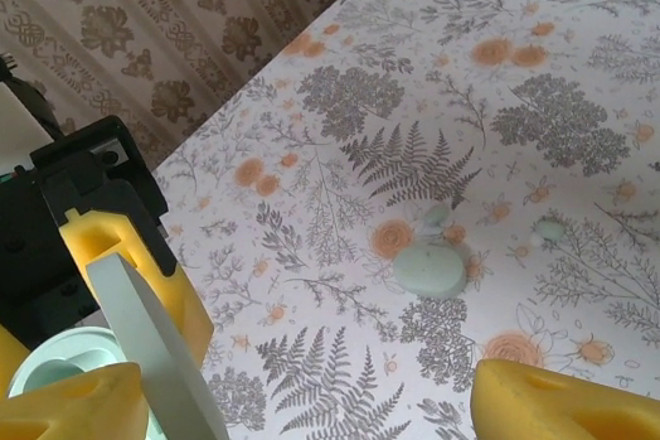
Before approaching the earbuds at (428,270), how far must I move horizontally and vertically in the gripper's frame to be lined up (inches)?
3.9 right, then 5.8 down
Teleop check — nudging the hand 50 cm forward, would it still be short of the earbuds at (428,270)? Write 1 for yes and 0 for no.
0
